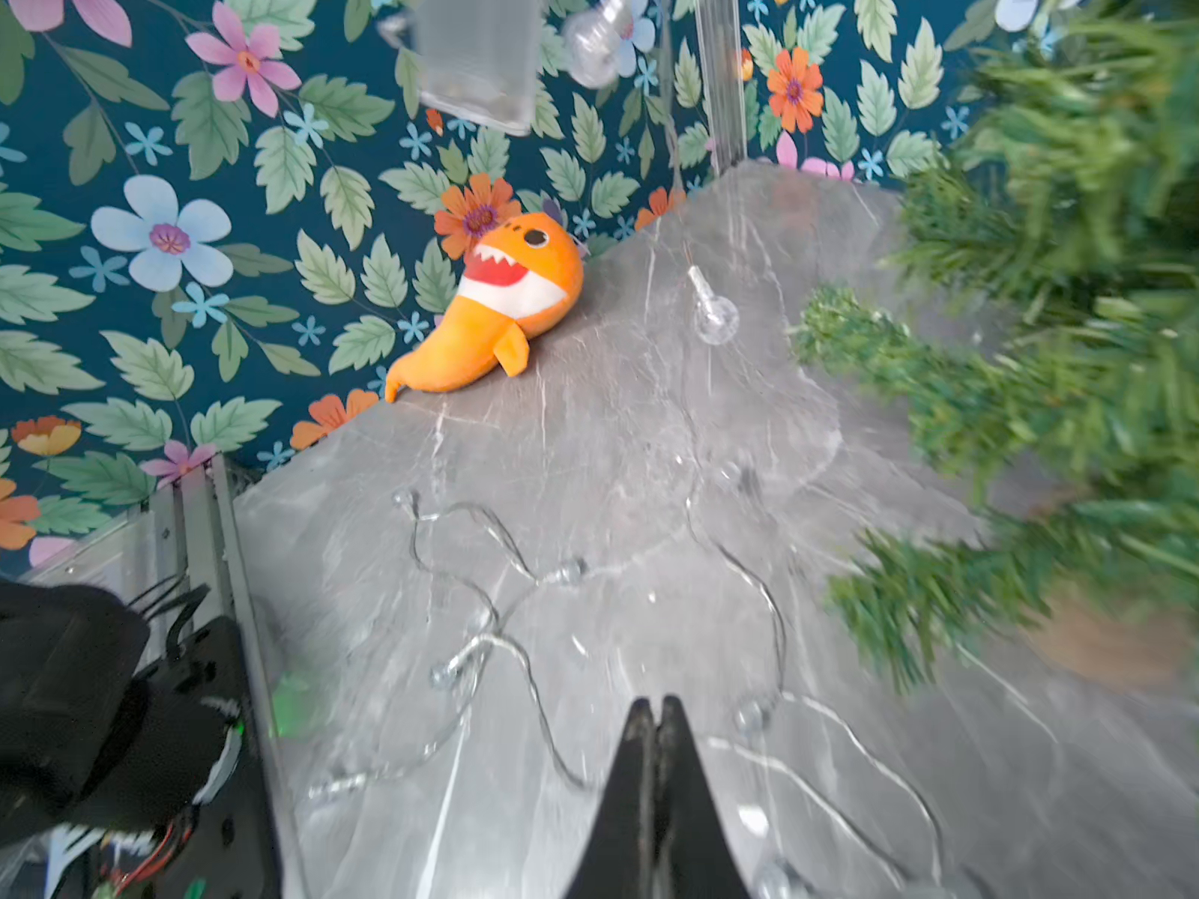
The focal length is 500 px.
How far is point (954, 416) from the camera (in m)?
0.148
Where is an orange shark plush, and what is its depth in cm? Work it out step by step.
Position in the image: (522, 279)
Opposite edges: (436, 391), (561, 227)
Size in pixels = √((561 - 436)² + (391 - 227)²) = 206 px
True size ≈ 19.2 cm
Distance = focal length · true size / size in pixels = 500 · 19.2 / 206 = 46.6 cm
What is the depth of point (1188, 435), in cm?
12.4
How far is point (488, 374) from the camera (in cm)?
51.4
